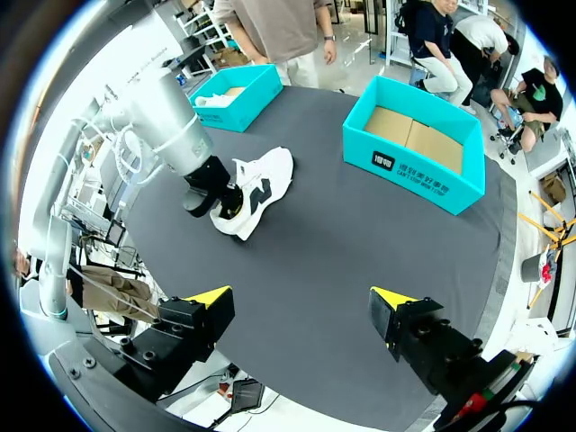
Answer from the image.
(1) What's the range from the camera to the surface at <291, 292>, in centimetres? No need to be exact.
Solution: 43
(2) Is the surface at <395, 251> nearer to the camera than the surface at <232, 274>, or the other way round?
Solution: surface at <395, 251>
(3) How far is the surface at <236, 358> from me, looking through this camera, in centimetres? No need to be exact.
Solution: 40
